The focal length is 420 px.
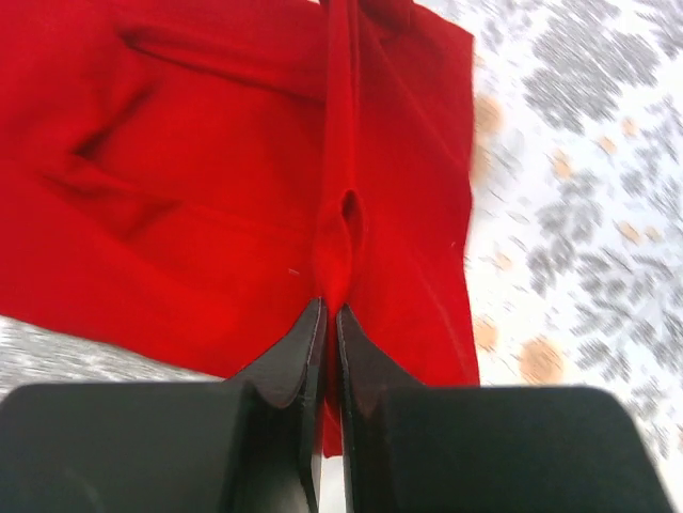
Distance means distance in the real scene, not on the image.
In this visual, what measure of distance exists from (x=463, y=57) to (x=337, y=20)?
10.5 cm

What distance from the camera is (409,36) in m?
0.266

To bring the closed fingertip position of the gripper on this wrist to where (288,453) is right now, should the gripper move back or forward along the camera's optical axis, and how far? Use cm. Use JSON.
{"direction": "back", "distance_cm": 9.7}

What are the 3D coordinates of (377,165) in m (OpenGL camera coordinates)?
(0.024, 0.052, -0.231)

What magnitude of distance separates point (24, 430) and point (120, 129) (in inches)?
9.76

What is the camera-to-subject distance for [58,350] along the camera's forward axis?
20.7 cm

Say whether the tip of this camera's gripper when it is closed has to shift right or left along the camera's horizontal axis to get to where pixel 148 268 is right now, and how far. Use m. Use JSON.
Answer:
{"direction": "left", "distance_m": 0.094}

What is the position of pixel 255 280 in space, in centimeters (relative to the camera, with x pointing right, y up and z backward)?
(-4.1, -1.1, -22.3)

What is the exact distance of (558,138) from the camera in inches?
11.73

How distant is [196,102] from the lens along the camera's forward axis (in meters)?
0.252

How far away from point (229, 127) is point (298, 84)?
51 millimetres

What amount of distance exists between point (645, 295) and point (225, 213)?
0.884 ft

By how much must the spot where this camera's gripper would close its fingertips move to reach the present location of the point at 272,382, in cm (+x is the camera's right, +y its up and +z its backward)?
(-1.0, -0.5, 7.1)

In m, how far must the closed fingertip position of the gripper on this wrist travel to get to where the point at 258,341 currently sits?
0.073

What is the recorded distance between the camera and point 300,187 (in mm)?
246

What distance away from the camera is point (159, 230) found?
0.227 m

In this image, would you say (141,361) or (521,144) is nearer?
(141,361)

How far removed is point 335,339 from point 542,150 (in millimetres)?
254

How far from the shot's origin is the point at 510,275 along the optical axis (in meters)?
0.258

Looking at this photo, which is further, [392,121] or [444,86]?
[444,86]

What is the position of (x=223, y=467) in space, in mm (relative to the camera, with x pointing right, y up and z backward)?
(-8, -15, -29)

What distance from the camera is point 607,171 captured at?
0.969 ft

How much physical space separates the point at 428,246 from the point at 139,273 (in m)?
0.155

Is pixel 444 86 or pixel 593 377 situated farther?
pixel 444 86

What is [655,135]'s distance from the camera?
31.3 cm

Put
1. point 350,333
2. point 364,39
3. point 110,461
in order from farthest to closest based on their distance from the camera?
point 364,39 > point 350,333 > point 110,461

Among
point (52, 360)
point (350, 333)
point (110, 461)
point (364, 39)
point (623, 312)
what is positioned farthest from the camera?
point (623, 312)
